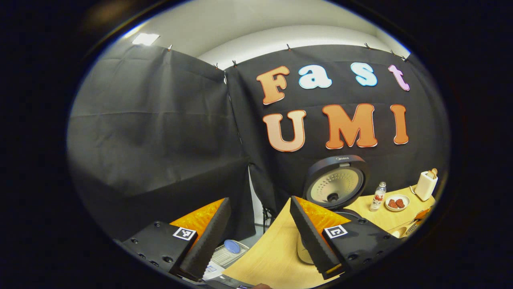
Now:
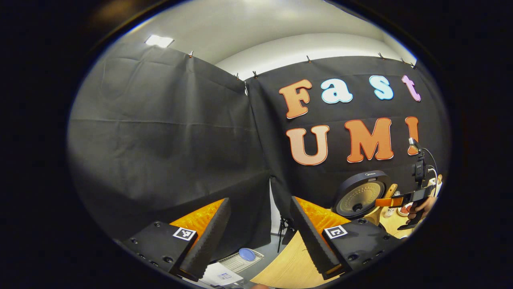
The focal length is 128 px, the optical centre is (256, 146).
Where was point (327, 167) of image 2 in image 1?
[305, 153]
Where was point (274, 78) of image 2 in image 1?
[253, 66]
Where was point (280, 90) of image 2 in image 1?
[258, 77]
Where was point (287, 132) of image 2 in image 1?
[264, 118]
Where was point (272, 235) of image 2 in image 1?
[257, 226]
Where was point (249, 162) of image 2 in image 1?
[224, 150]
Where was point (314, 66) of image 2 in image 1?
[293, 53]
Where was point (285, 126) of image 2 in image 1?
[262, 112]
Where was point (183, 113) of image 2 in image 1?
[156, 103]
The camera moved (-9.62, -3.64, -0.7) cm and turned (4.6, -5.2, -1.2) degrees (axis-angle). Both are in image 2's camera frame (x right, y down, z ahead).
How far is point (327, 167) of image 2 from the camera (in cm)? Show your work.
In image 1: (305, 153)
Lens distortion: too large to triangulate
Depth by eye ≈ 83.6 cm
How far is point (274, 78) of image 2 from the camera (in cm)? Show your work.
In image 1: (253, 66)
Lens distortion: too large to triangulate
Depth by eye ≈ 104.9 cm
